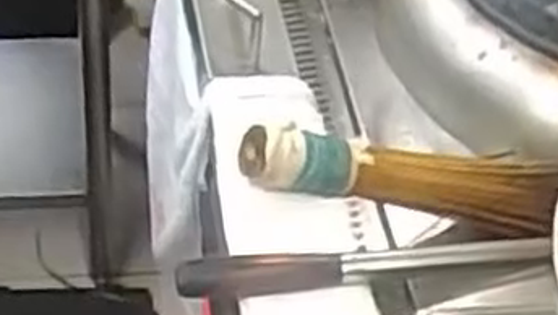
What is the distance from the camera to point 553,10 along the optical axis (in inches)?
42.02

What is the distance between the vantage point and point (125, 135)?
2.211 metres

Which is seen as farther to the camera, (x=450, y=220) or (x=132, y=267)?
(x=132, y=267)

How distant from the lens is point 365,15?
1.251 metres

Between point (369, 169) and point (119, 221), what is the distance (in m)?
0.952

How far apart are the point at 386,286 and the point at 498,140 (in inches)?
9.95

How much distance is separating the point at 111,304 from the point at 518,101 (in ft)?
3.204

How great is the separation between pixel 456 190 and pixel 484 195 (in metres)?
0.026

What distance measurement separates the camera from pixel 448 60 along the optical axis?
1.131m

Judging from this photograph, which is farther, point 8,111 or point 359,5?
point 8,111

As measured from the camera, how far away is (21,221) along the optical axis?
6.145 feet

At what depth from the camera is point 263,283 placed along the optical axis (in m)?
0.848

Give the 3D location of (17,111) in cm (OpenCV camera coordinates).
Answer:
(-43.4, -7.7, 188.0)

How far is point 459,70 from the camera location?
110.1cm

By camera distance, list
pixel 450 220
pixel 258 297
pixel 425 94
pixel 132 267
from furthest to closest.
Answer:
1. pixel 132 267
2. pixel 425 94
3. pixel 450 220
4. pixel 258 297

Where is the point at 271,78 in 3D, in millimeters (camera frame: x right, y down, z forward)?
(-6, -68, 1005)

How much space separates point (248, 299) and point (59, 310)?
1057 millimetres

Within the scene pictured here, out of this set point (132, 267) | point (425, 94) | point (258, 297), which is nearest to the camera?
point (258, 297)

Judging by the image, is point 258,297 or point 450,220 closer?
point 258,297

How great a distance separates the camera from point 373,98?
116.3cm

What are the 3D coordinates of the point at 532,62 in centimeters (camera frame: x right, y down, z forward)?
(22.5, -8.5, 105.5)

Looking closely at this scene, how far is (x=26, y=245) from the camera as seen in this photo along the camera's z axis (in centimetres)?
186.5

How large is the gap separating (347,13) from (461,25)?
0.145 metres
